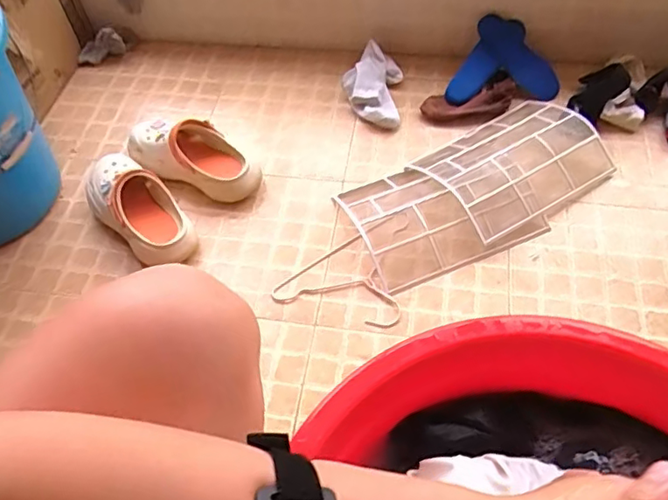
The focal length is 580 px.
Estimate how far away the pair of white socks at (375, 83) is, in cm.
119.4
